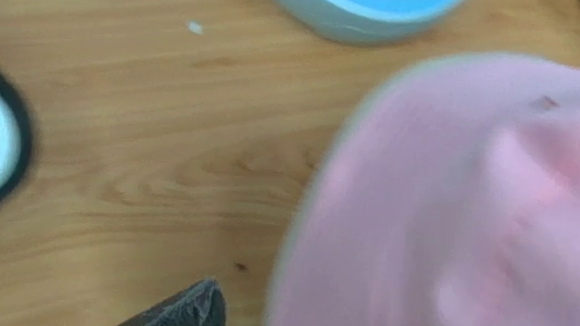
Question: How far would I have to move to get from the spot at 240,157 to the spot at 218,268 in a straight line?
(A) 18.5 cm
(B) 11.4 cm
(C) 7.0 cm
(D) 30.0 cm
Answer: (C)

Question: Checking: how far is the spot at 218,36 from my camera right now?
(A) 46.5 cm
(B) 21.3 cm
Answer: (A)

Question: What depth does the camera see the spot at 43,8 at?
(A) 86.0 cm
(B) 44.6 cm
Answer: (B)

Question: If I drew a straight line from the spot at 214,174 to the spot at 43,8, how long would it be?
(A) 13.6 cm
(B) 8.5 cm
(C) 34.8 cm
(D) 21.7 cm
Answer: (A)

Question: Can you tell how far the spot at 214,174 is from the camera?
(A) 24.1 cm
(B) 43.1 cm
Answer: (B)

